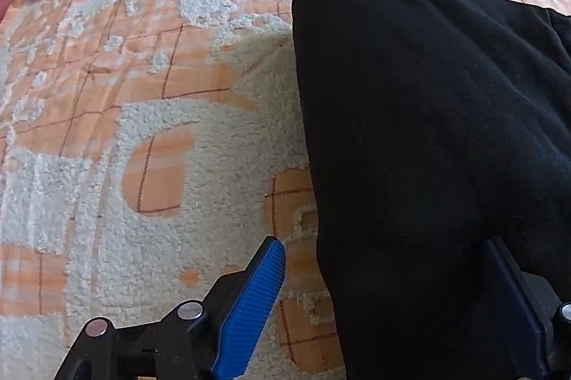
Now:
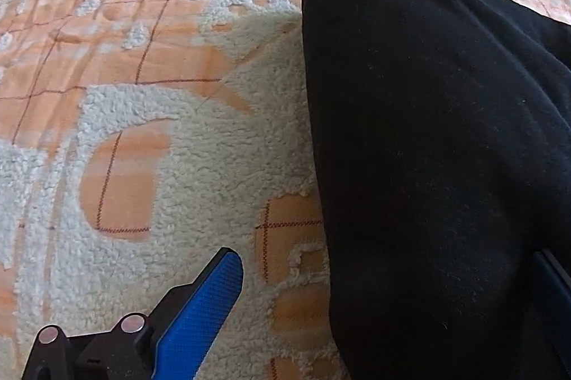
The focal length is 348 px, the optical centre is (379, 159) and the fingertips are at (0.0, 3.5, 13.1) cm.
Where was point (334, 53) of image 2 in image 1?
[311, 54]
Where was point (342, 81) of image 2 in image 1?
[317, 74]
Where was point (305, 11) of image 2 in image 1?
[294, 24]
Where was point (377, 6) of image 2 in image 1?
[346, 9]
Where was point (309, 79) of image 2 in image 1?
[299, 79]
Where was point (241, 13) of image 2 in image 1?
[243, 35]
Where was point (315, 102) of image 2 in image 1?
[304, 97]
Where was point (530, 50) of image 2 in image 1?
[484, 31]
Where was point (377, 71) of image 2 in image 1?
[342, 62]
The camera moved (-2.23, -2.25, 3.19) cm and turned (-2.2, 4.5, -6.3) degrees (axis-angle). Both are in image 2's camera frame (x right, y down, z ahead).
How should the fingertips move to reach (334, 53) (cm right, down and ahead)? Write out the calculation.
In image 1: (311, 54)
Lens distortion: small
With the camera's turn undone = (311, 54) rotated by (2.2, -4.5, 6.3) degrees = (294, 29)
Parallax in x = 294 - 334 = -40 px
Pixels from centre = 294 - 379 = -85 px
Depth = (focal length · move right - pixels from centre · move ahead) / parallax = (348 · (-2.23) - (-85) · 3.19) / (-40) = (-776.04 - (-271.15)) / (-40) = -504.89 / (-40) = 12.6 cm
Right of the camera ≈ -1.7 cm
Down from the camera ≈ -4.0 cm
From the fingertips = (right, down, depth) - fingertips = (-1.7, -4.0, 12.6) - (0.0, 3.5, 13.1) = (-1.7, -7.5, -0.5) cm
Between the fingers? no
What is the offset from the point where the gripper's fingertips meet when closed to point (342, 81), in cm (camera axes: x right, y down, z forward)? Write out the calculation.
In image 1: (317, 74)
Lens distortion: small
With the camera's turn undone = (317, 74) rotated by (2.2, -4.5, 6.3) degrees = (298, 50)
Parallax in x = 298 - 342 = -44 px
Pixels from centre = 298 - 379 = -81 px
Depth = (focal length · move right - pixels from centre · move ahead) / parallax = (348 · (-2.23) - (-81) · 3.19) / (-44) = (-776.04 - (-258.39)) / (-44) = -517.65 / (-44) = 11.8 cm
Right of the camera = (x - centre x) · depth / focal length = (342 - 379) · 11.8 / 348 = -1.3 cm
Down from the camera = (y - centre y) · depth / focal length = (81 - 159) · 11.8 / 348 = -2.6 cm
From the fingertips = (right, down, depth) - fingertips = (-1.3, -2.6, 11.8) - (0.0, 3.5, 13.1) = (-1.3, -6.1, -1.3) cm
Between the fingers? no
